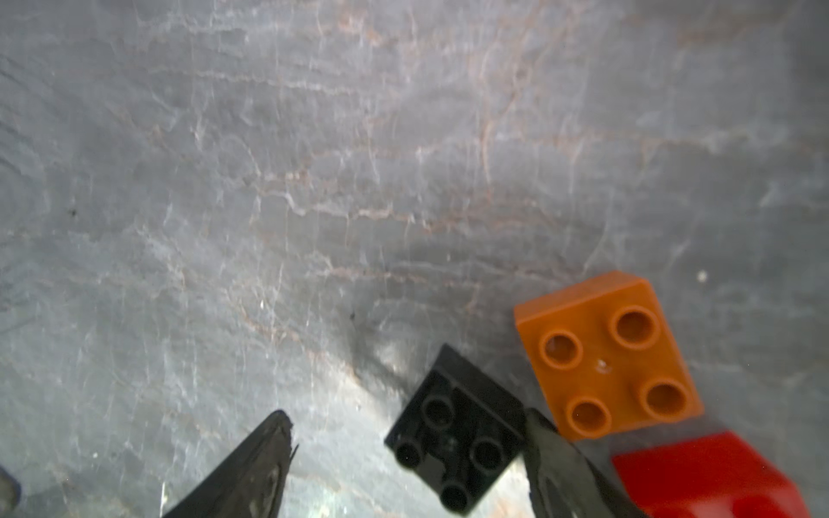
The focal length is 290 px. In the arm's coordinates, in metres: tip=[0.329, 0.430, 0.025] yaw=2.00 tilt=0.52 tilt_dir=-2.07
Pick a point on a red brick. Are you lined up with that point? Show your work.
Red brick: at (709, 475)
Where the gripper would land: (407, 423)
Offset right in the picture ≈ 0.080 m
Offset up in the picture ≈ 0.001 m
Picture right, in the arm's axes = (cos(yaw), sin(yaw)) = (cos(2.00), sin(2.00)) = (-0.416, 0.909)
Picture up, in the arm's axes = (-sin(yaw), cos(yaw)) = (-0.909, -0.416)
Move = offset right × picture right + offset up × picture up = 0.080 × (-0.416, 0.909) + 0.001 × (-0.909, -0.416) = (-0.034, 0.072) m
Target = tip + move = (0.329, 0.430) + (-0.034, 0.072) = (0.295, 0.502) m
Distance to move = √((-0.034)² + 0.072²) = 0.080 m
Lined up (within 0.02 m)? 0.080 ≥ 0.02, so no
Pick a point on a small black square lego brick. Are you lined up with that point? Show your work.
Small black square lego brick: at (456, 430)
Where the gripper would land: (407, 423)
Offset right in the picture ≈ 0.017 m
Offset up in the picture ≈ 0.004 m
Picture right, in the arm's axes = (cos(yaw), sin(yaw)) = (cos(2.00), sin(2.00)) = (-0.416, 0.909)
Picture up, in the arm's axes = (-sin(yaw), cos(yaw)) = (-0.909, -0.416)
Move = offset right × picture right + offset up × picture up = 0.017 × (-0.416, 0.909) + 0.004 × (-0.909, -0.416) = (-0.011, 0.014) m
Target = tip + move = (0.329, 0.430) + (-0.011, 0.014) = (0.318, 0.444) m
Distance to move = √((-0.011)² + 0.014²) = 0.018 m
Lined up (within 0.02 m)? 0.018 < 0.02, so yes
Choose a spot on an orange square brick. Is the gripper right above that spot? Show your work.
Orange square brick: at (605, 355)
Where the gripper would land: (407, 423)
Offset right in the picture ≈ 0.054 m
Offset up in the picture ≈ 0.030 m
Picture right, in the arm's axes = (cos(yaw), sin(yaw)) = (cos(2.00), sin(2.00)) = (-0.416, 0.909)
Picture up, in the arm's axes = (-sin(yaw), cos(yaw)) = (-0.909, -0.416)
Move = offset right × picture right + offset up × picture up = 0.054 × (-0.416, 0.909) + 0.030 × (-0.909, -0.416) = (-0.050, 0.037) m
Target = tip + move = (0.329, 0.430) + (-0.050, 0.037) = (0.279, 0.467) m
Distance to move = √((-0.050)² + 0.037²) = 0.062 m
Lined up (within 0.02 m)? 0.062 ≥ 0.02, so no
